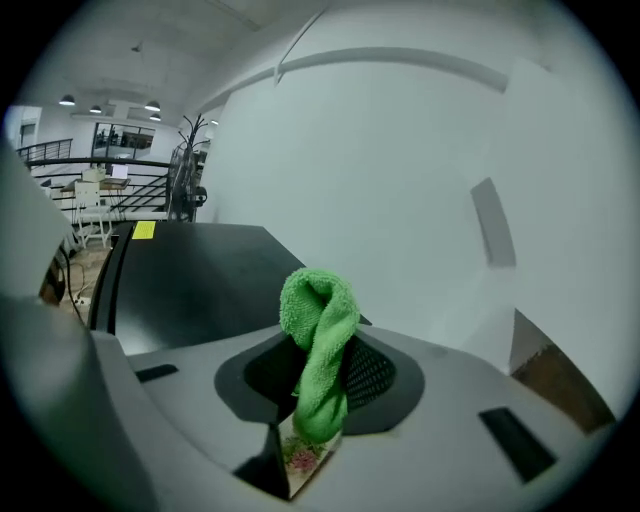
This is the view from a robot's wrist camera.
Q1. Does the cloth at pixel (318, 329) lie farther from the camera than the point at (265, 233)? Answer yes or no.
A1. no

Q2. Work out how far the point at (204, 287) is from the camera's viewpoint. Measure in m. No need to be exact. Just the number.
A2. 0.18

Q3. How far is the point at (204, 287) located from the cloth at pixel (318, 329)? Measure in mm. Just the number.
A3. 196

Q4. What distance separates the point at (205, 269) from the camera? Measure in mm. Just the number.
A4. 211

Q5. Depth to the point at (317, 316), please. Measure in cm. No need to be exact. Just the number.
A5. 9

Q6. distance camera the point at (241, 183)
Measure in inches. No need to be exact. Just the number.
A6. 34

